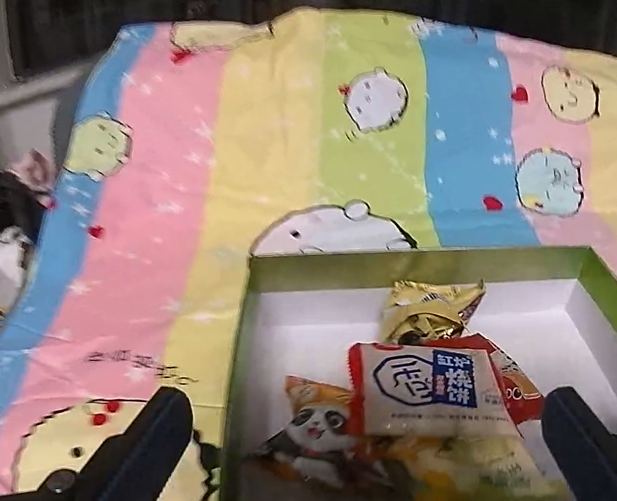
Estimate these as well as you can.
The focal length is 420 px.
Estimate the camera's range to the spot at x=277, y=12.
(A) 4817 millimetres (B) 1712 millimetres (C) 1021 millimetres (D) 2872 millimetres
(C)
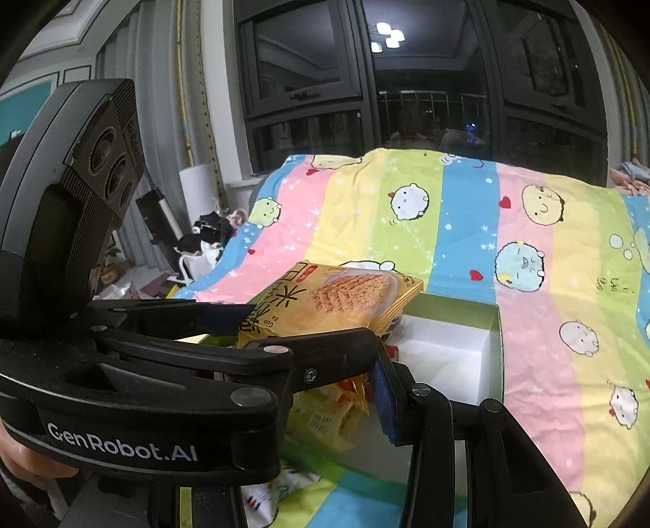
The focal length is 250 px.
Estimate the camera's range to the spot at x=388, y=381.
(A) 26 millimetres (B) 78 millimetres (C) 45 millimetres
(B)
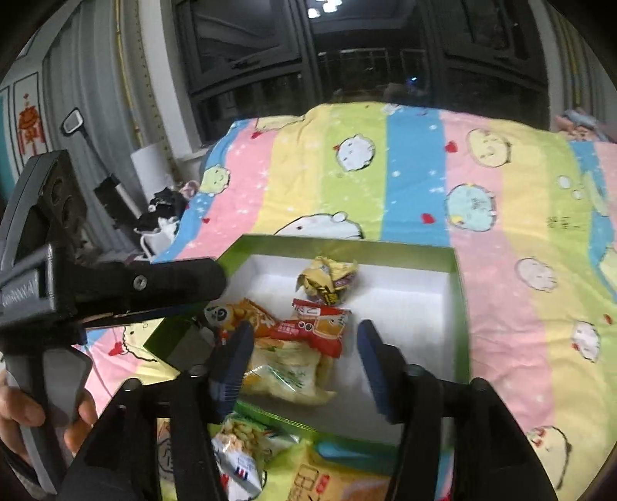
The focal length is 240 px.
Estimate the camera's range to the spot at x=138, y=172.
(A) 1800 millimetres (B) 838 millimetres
(B)
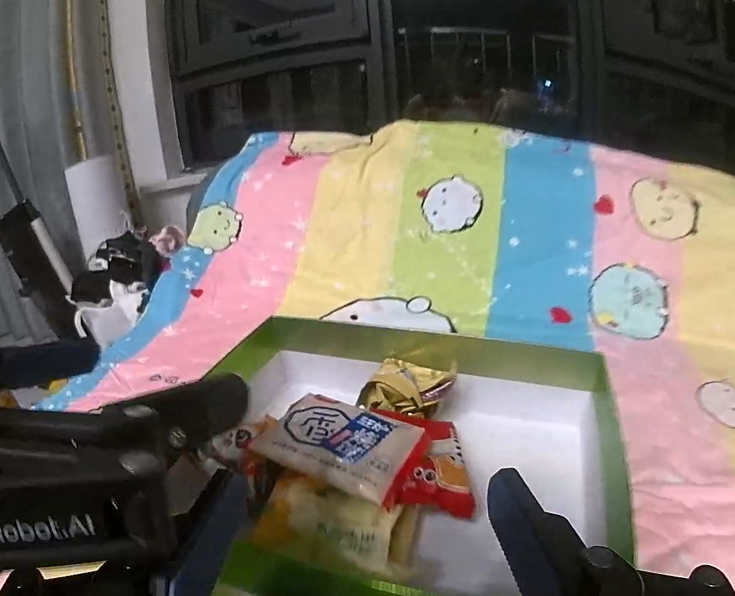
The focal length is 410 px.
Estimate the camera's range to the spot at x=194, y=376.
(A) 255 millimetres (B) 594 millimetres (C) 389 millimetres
(C)
